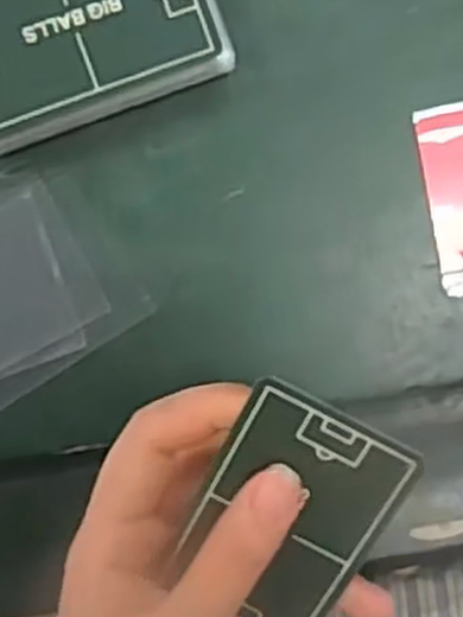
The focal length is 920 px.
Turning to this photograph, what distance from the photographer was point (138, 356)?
0.32 metres

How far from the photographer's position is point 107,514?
0.867ft

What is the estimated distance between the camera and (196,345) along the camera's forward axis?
1.059 feet

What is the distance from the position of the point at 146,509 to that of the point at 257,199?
0.12 meters

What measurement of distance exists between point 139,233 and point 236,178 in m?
0.04

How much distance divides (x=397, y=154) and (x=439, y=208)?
2.4 cm

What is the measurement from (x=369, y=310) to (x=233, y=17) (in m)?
0.11

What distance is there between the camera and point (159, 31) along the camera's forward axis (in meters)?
0.31

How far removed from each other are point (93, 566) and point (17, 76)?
157 millimetres

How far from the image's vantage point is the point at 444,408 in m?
0.33

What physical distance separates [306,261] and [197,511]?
10.2 centimetres

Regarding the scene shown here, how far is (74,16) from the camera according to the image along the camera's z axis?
30.5 cm

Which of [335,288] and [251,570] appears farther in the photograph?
[335,288]

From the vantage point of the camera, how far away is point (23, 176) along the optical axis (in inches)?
12.66

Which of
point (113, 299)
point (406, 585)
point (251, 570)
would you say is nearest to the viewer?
point (251, 570)

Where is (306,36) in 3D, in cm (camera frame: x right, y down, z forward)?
(2.6, -9.1, 32.0)

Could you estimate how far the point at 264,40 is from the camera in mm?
320

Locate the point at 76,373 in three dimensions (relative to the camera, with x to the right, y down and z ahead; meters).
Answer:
(-0.054, 0.023, 0.320)

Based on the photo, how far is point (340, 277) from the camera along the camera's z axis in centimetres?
32.4

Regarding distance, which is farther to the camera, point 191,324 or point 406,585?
point 406,585

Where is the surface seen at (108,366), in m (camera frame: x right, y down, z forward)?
(-0.043, 0.020, 0.320)

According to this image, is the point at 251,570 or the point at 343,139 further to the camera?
the point at 343,139

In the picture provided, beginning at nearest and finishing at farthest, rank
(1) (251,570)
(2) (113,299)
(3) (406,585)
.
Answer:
1. (1) (251,570)
2. (2) (113,299)
3. (3) (406,585)
